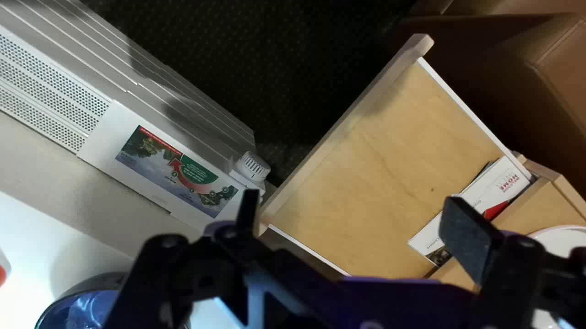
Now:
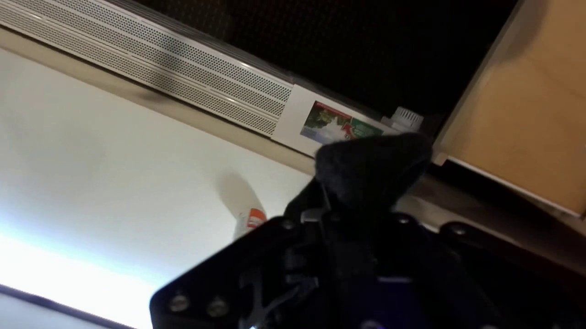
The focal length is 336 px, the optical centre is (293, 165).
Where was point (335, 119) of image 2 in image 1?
[162, 151]
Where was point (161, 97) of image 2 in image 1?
out of view
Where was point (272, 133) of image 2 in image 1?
[78, 150]
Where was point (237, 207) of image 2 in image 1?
out of view
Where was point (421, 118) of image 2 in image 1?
[267, 171]
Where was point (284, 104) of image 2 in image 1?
[98, 119]
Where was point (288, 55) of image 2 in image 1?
[182, 46]
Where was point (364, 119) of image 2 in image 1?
[198, 159]
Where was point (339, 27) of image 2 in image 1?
[245, 33]
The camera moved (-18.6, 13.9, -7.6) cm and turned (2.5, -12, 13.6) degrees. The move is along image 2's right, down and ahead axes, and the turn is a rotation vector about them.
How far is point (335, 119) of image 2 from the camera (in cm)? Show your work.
Same point in image 1: (162, 151)
Lens distortion: small
Without the rotation = (162, 151) rotated by (-2.5, 12, -13.6) degrees = (239, 187)
Shift in x = 239 - 335 = -96 px
Pixels from centre = 239 - 293 = -54 px
Depth = (focal length * move right - pixels from centre * move ahead) / shift = (336 * (-18.6) - (-54) * (-7.6)) / (-96) = (-6249.6 - 410.4) / (-96) = -6660 / (-96) = 69.4 cm
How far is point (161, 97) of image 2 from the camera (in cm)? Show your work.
Same point in image 1: out of view, so can't triangulate
Depth by eye ~ 62.0 cm
